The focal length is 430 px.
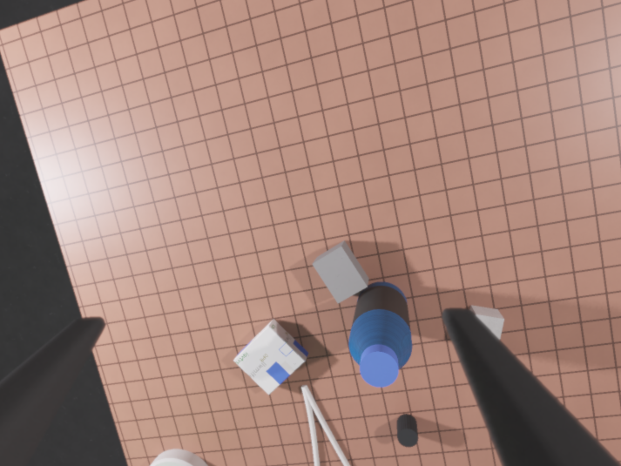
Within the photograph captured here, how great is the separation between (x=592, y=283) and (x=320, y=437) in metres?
0.346

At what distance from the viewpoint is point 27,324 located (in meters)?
1.727

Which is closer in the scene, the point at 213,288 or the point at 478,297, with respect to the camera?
the point at 478,297

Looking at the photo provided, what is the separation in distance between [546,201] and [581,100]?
99 mm

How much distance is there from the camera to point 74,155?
512 millimetres

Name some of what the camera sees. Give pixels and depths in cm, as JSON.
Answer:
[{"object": "bottle", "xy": [381, 334], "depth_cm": 35.9}, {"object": "block", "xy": [340, 272], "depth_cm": 44.7}, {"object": "box", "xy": [271, 356], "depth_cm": 48.9}, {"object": "cube", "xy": [489, 319], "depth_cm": 43.3}, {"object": "cap", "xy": [407, 430], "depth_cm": 47.0}]

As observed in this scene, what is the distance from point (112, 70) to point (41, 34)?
9.6cm

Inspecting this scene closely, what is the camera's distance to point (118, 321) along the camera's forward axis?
0.542 m

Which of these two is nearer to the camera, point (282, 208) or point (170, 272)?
point (282, 208)

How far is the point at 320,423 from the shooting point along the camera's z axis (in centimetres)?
51.3

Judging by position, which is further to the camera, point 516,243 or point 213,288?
point 213,288

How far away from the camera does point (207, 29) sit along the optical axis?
458mm

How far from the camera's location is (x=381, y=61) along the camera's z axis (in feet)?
1.422

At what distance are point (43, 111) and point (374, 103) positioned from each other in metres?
0.386

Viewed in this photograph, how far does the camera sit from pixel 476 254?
0.451 metres

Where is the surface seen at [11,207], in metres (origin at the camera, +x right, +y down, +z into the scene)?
(-1.135, -0.096, 1.643)

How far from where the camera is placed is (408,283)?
1.538ft

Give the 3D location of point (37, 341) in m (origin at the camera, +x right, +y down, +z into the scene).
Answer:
(-1.096, 0.433, 1.733)
